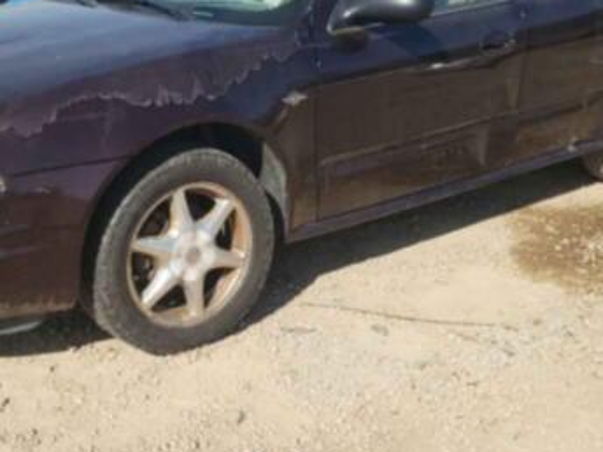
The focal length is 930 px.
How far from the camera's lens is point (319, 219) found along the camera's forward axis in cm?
361

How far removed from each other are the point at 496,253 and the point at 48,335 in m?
2.05

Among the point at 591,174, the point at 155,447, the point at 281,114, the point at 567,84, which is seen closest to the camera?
the point at 155,447

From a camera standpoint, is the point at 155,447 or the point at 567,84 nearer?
the point at 155,447

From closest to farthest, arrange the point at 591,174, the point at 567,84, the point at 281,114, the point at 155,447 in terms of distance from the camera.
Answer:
the point at 155,447
the point at 281,114
the point at 567,84
the point at 591,174

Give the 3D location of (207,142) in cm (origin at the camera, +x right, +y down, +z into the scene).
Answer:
(-33, -29, 327)

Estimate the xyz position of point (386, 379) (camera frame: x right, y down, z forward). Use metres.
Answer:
(0.29, 0.52, 3.24)

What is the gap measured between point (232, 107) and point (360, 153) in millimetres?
638

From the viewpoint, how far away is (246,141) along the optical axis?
133 inches

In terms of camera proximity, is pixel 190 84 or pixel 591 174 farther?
pixel 591 174

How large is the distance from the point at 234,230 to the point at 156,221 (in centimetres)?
31

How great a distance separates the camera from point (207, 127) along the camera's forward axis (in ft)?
10.6

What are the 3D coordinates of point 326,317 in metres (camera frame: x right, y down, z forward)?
(0.10, 0.35, 3.64)

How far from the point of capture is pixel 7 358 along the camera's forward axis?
3260 mm

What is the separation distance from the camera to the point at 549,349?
11.4ft

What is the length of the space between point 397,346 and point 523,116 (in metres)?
1.38

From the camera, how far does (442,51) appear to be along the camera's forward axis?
376cm

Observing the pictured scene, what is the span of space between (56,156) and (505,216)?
8.76ft

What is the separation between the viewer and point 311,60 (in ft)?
11.1

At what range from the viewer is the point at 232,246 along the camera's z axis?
3387 mm

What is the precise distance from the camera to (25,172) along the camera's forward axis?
2736mm

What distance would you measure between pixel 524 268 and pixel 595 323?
20.9 inches
